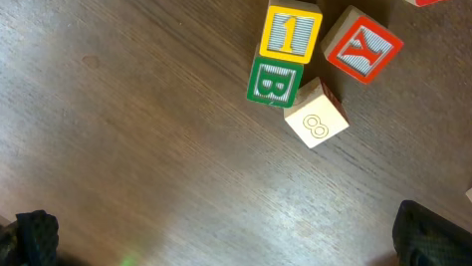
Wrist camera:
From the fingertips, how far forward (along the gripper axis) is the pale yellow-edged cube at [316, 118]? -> Close to 4.5 inches.
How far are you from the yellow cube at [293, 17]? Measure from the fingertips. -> The gap is 5.1 inches.
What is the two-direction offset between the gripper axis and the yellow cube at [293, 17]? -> Shift 1.7 inches right and 1.6 inches up.
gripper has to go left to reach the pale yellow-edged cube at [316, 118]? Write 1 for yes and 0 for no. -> 0
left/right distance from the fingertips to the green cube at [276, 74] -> Close to 1.5 inches right.
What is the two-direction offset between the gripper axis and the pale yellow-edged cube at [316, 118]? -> Shift 2.6 inches right and 0.9 inches down.
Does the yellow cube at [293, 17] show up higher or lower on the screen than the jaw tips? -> The yellow cube at [293, 17] is higher in the shot.
